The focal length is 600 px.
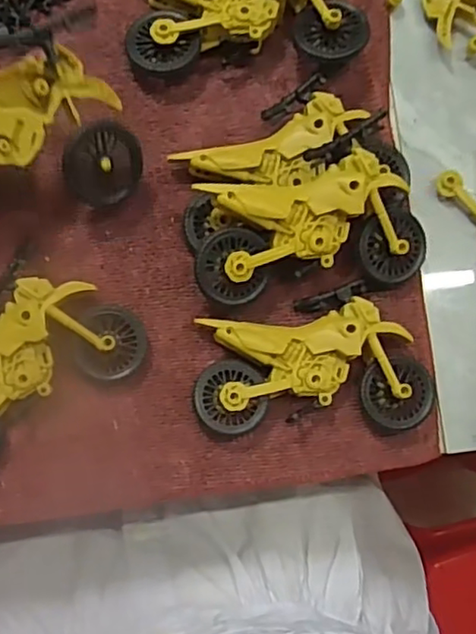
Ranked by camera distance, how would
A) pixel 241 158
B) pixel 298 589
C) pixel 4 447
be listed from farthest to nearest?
pixel 298 589 → pixel 241 158 → pixel 4 447

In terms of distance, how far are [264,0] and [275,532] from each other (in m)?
0.301

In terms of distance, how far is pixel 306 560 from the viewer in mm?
374

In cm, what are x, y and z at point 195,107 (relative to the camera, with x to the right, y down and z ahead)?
(-2.4, -10.9, 33.1)

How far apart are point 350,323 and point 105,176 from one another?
13.8 cm

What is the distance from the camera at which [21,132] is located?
268mm

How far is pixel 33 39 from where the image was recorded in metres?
0.318

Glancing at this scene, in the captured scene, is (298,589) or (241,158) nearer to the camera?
(241,158)

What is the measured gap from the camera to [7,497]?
0.280 metres

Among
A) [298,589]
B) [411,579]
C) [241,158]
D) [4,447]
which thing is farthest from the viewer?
[411,579]

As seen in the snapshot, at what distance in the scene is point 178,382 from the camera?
305mm

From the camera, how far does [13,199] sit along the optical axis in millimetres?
305

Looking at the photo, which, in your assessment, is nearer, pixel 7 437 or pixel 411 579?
pixel 7 437

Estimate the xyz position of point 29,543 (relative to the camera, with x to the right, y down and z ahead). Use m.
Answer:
(-0.140, 0.153, 0.377)

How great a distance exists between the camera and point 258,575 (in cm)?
35.9

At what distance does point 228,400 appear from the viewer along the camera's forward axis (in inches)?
11.47

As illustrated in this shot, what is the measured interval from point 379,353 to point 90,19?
0.226 m

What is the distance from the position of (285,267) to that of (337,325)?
41 millimetres

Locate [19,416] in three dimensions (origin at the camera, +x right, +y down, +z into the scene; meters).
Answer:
(-0.109, 0.050, 0.286)

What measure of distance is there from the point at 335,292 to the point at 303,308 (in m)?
0.018

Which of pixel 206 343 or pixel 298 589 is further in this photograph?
pixel 298 589

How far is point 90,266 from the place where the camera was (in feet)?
1.004

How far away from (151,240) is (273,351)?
0.280 ft
